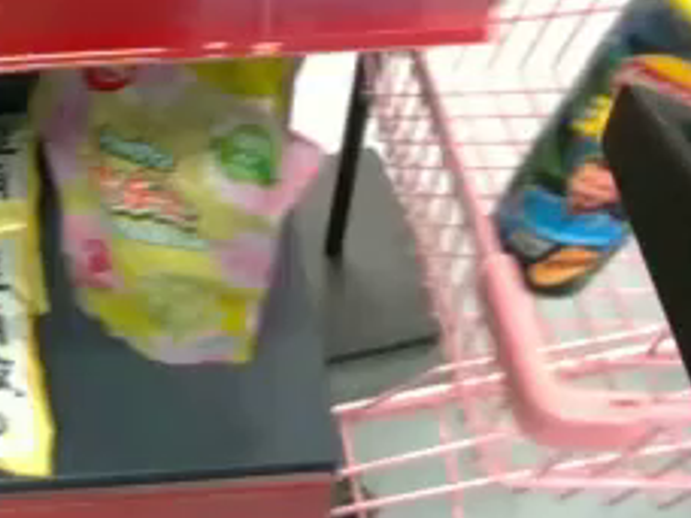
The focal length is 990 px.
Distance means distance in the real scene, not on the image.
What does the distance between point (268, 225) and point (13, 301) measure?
0.177m

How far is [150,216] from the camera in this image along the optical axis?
0.501 m

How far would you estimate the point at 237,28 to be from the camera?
0.829 feet

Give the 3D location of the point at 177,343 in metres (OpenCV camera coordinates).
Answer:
(-0.094, 0.047, 0.557)

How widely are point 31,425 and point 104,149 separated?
0.157 meters

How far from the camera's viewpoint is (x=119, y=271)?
0.529m

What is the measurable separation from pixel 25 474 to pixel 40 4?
0.344m

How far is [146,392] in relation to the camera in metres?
0.551

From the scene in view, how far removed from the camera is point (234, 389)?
1.853ft

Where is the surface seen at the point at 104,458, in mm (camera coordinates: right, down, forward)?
(-128, 107, 527)

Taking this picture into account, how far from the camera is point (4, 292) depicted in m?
0.562

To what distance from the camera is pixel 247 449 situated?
545mm

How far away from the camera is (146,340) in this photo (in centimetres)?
55.7

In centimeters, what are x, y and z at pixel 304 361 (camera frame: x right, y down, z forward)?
(-2.5, 5.9, 58.8)

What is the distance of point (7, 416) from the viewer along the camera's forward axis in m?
0.523
